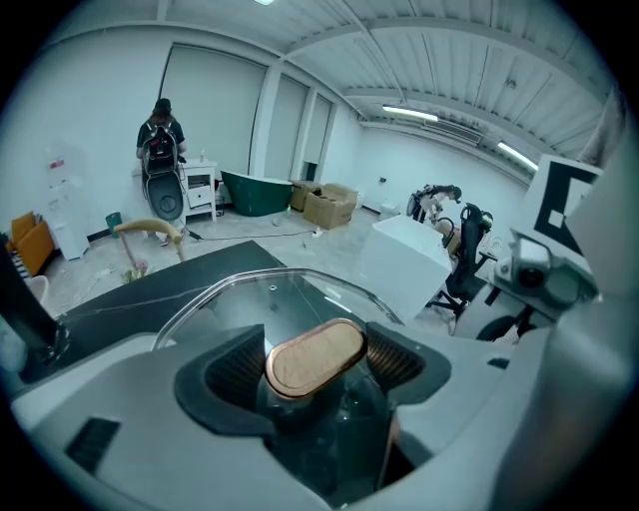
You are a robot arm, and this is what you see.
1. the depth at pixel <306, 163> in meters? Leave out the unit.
3.56
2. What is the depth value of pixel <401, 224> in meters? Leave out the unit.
1.63
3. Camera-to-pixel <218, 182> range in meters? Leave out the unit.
2.03
